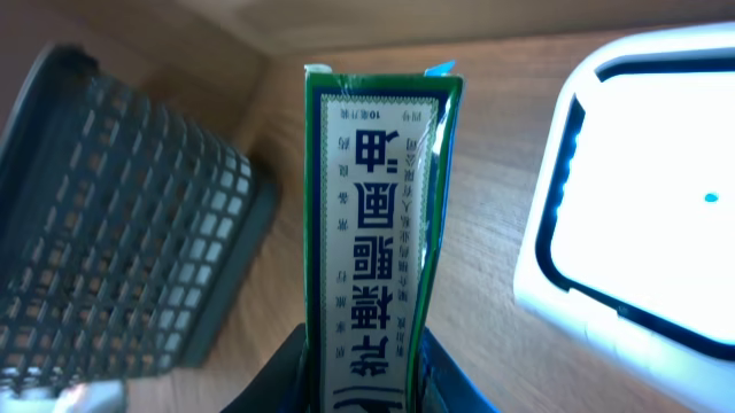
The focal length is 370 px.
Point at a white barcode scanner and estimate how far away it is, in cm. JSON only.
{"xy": [643, 218], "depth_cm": 11.7}
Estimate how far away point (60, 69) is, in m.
0.346
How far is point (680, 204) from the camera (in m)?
0.110
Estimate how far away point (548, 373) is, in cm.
19.3
